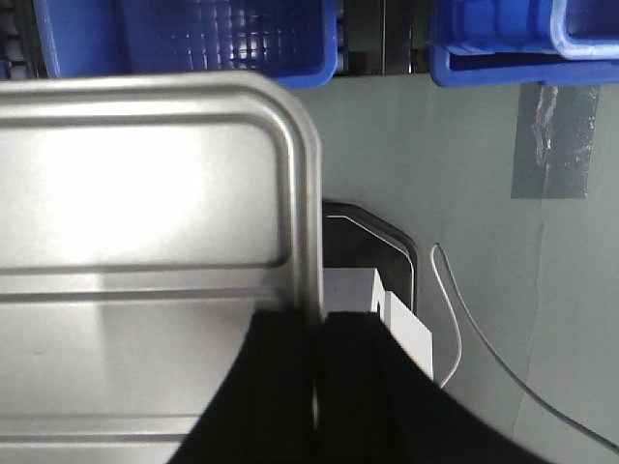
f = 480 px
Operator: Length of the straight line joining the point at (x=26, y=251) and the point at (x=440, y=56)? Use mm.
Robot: Best guess: 536 millimeters.
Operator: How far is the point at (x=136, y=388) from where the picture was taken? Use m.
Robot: It's roughly 0.125 meters from the lens.
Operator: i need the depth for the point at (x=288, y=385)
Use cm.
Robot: The depth is 8.7 centimeters.
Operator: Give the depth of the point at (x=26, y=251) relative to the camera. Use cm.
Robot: I'd say 11.6 centimeters.
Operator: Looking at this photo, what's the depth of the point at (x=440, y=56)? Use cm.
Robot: The point at (x=440, y=56) sits about 56.2 centimeters away.
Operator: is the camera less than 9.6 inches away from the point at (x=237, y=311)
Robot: yep
